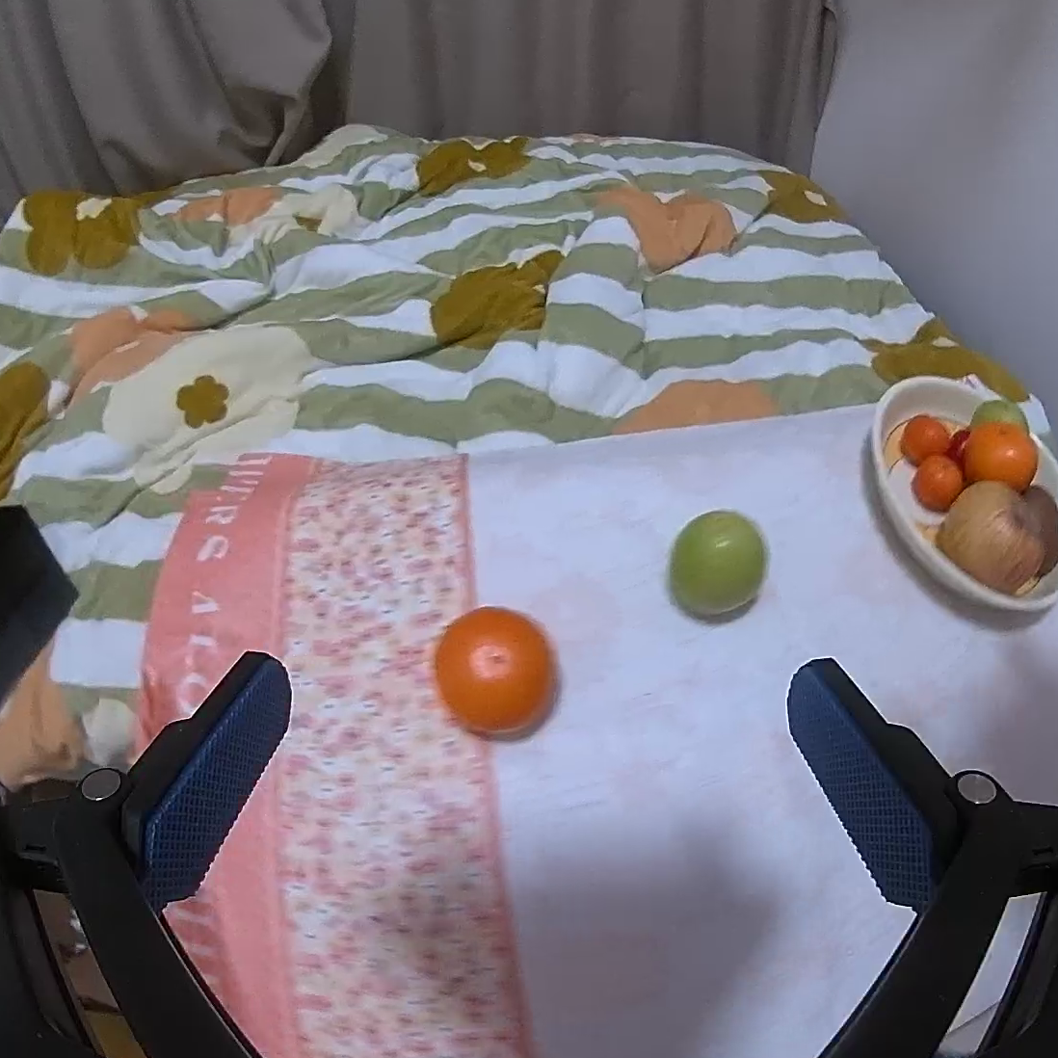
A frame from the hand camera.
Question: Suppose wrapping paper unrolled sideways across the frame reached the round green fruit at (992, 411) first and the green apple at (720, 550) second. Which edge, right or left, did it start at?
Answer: Right.

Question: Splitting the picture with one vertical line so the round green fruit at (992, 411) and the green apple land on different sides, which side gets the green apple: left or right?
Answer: Left.

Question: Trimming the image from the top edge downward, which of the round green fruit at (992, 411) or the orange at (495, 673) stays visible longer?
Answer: The orange.

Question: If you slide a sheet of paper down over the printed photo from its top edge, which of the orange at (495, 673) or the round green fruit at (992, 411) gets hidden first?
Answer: The round green fruit.

